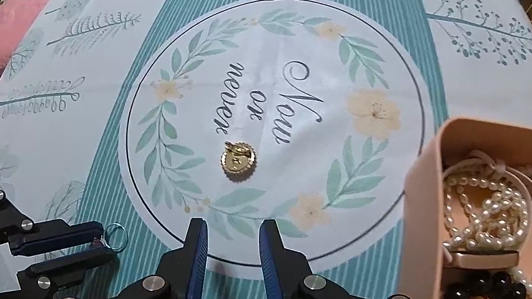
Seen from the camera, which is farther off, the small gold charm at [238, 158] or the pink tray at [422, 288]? The farther one is the small gold charm.
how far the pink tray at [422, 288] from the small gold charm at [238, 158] My estimate is 11.5 cm.
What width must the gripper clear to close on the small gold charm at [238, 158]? 2.0 cm, roughly.
